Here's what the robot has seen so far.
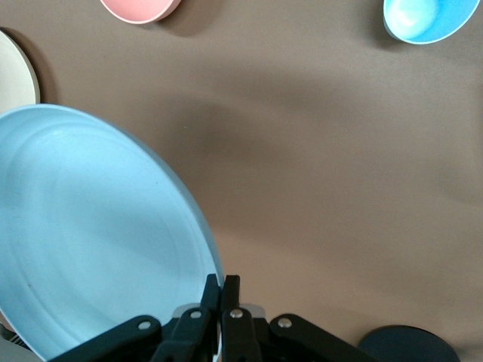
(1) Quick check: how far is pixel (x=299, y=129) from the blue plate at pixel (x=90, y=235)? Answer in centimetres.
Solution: It's about 30 centimeters.
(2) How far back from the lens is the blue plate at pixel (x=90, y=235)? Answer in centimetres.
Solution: 20 centimeters or so.
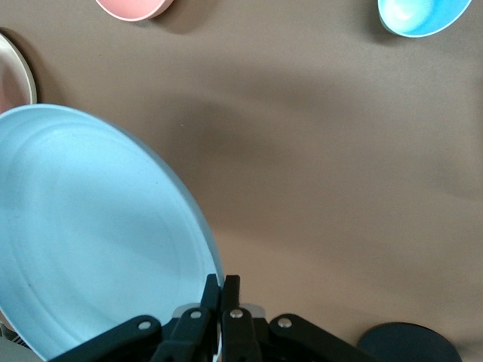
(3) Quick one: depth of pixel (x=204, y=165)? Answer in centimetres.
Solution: About 47 centimeters from the camera.
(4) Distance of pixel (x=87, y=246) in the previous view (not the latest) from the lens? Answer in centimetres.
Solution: Close to 21 centimeters.
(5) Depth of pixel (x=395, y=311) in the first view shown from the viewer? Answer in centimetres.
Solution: Estimated at 47 centimeters.
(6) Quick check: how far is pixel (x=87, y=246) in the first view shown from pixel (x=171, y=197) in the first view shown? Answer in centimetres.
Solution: Approximately 9 centimeters.
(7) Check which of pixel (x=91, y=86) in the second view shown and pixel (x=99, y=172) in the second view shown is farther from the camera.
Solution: Looks like pixel (x=91, y=86) in the second view shown.
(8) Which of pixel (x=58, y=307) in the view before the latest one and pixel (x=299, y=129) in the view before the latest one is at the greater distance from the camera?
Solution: Pixel (x=299, y=129) in the view before the latest one is the more distant one.
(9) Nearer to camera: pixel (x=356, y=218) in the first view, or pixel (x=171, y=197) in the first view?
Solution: It's pixel (x=171, y=197) in the first view.
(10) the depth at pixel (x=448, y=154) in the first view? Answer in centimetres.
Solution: 37 centimeters.
